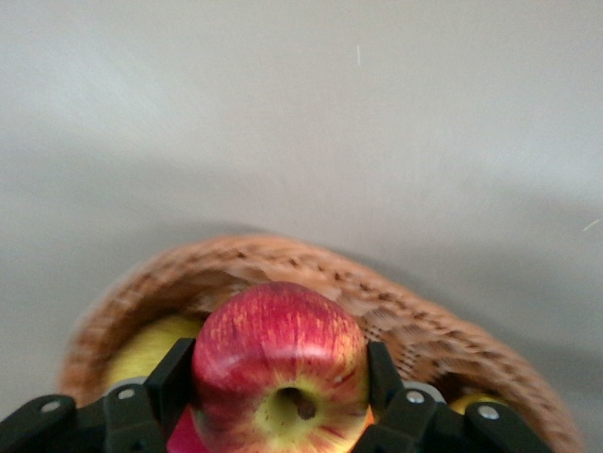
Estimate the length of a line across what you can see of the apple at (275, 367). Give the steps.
Actual size ≈ 6.3 cm
Endpoints: (192, 367), (366, 367)
Size in the image = 366 − 192 = 174 px
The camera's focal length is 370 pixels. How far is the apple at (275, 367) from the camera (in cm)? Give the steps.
Depth = focal length × actual size / size in the image = 370 × 6.3 / 174 = 13.4 cm
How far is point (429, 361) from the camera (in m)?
0.27
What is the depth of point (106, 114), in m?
0.26
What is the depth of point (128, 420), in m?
0.10
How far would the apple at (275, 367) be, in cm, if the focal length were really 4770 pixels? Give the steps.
Depth = focal length × actual size / size in the image = 4770 × 6.3 / 174 = 172.7 cm
